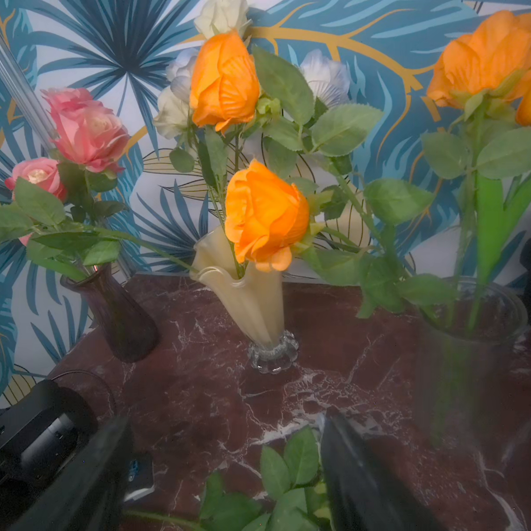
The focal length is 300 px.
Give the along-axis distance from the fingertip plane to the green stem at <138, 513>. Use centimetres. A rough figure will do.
Estimated 16 centimetres.
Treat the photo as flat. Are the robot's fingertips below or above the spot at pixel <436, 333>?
In the photo, the robot's fingertips are below the spot at pixel <436, 333>.
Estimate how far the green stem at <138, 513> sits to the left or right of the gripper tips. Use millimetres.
For the green stem at <138, 513>: 120 millimetres left.
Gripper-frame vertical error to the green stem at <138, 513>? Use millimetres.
It's 387 millimetres down.
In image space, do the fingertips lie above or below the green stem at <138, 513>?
In the photo, the fingertips are above the green stem at <138, 513>.
